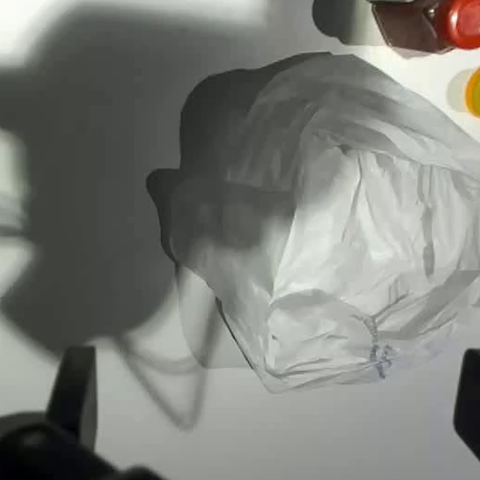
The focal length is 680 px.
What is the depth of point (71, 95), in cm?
56.3
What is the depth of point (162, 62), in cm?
56.3
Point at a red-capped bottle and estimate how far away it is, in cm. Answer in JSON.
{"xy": [450, 19], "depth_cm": 49.2}
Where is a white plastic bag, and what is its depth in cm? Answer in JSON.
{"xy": [344, 216], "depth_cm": 60.9}
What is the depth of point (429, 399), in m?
0.768
